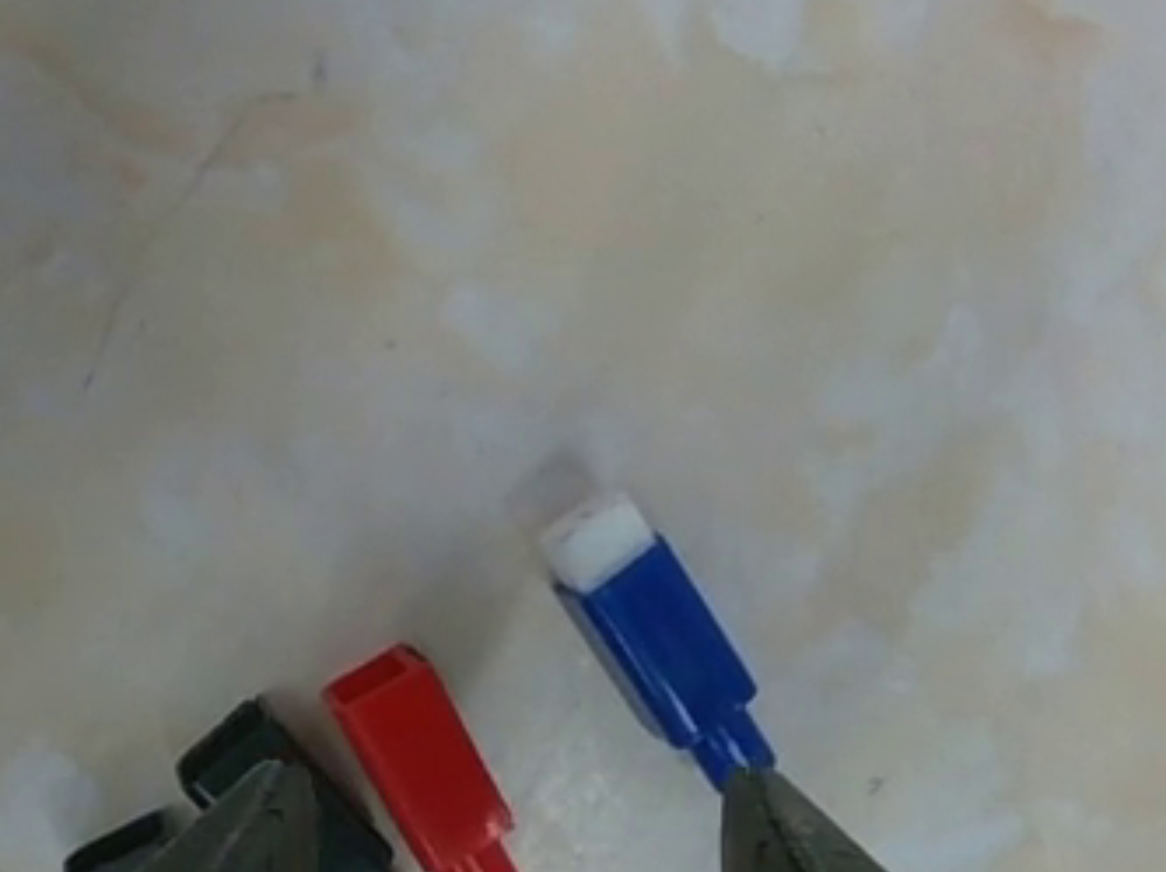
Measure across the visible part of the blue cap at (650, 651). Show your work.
True size: about 1.5 cm
Edges: (611, 678), (712, 609)
Size in the image = sqrt((712 - 611)^2 + (678 - 609)^2) = 122 px
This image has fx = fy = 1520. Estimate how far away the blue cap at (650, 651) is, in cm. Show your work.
Depth = focal length * true size / size in the image = 1520 * 1.5 / 122 = 18.7 cm
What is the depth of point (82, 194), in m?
0.17
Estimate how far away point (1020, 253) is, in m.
0.20
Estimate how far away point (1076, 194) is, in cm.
19.8
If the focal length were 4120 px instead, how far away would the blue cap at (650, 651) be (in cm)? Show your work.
Depth = focal length * true size / size in the image = 4120 * 1.5 / 122 = 50.7 cm
